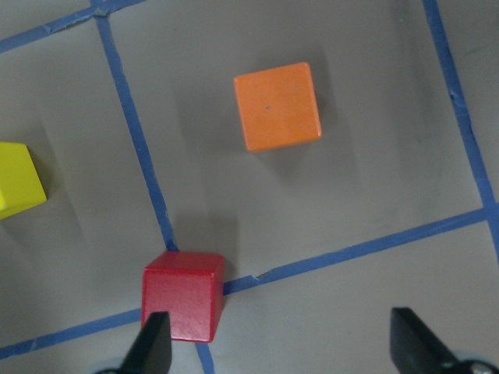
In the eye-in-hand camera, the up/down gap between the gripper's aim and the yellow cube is 0.045m up.
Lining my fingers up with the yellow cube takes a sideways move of 0.181m to the left.
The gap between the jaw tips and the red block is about 0.098m.
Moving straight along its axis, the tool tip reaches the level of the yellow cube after 0.107m.
